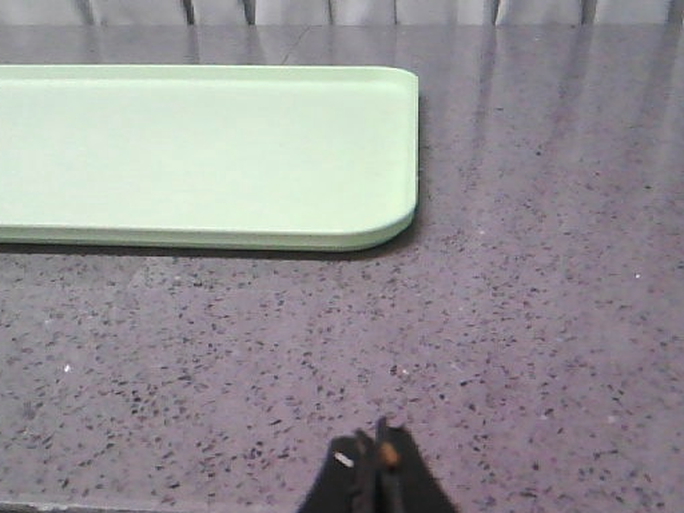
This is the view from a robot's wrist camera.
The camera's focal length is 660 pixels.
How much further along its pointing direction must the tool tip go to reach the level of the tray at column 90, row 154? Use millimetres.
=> Still 287 millimetres.
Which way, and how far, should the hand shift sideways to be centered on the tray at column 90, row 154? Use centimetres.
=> About 16.0 centimetres to the left, I think.
